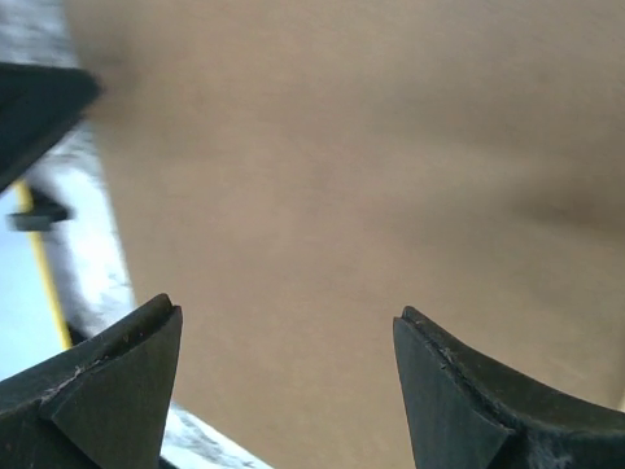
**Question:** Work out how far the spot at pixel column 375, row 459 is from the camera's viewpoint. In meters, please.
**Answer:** The depth is 0.277 m.

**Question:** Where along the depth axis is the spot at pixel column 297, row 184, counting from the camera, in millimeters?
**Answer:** 227 mm, roughly.

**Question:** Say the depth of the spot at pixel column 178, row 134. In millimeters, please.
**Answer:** About 264 mm from the camera.

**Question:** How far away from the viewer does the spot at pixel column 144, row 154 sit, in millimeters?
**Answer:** Somewhere near 291 mm.

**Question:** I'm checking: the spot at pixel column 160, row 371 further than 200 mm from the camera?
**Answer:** No.

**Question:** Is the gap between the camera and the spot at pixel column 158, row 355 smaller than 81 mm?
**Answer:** No.

